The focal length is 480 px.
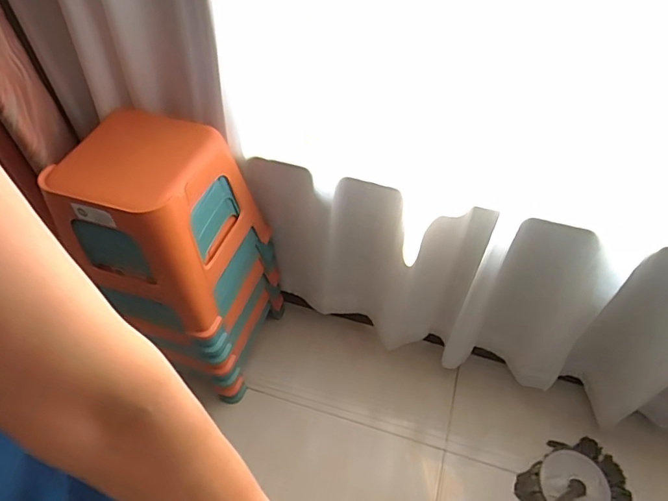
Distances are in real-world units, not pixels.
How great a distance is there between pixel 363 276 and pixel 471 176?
1.486 ft

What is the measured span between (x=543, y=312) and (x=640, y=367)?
0.218 meters

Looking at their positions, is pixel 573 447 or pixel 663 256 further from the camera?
pixel 573 447

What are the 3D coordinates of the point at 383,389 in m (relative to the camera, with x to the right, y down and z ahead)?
(0.128, 0.355, 1.215)

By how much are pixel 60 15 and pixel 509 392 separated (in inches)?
48.27

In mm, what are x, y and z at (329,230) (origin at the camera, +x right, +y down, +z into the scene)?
(-10, -46, 1070)

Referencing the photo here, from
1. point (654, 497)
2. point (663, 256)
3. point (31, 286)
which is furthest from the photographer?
point (654, 497)

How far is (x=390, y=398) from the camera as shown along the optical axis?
120.2cm

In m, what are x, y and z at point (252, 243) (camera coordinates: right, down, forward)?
(-0.182, -0.015, 1.062)

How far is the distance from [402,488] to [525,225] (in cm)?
67.1

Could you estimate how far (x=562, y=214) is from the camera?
797 millimetres

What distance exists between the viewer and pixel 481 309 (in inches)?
41.55

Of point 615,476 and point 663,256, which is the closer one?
point 663,256

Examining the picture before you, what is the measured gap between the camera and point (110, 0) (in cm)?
75.7

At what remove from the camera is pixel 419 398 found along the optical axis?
1198mm

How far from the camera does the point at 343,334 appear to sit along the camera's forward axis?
1.296m

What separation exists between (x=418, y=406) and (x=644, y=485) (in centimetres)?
51.7

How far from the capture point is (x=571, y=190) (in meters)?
0.750

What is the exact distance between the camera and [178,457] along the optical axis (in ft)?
0.907

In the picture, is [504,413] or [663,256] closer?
[663,256]

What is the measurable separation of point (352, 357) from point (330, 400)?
12.6cm

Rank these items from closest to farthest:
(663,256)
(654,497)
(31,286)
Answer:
(31,286)
(663,256)
(654,497)

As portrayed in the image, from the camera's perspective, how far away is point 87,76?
85.8 centimetres
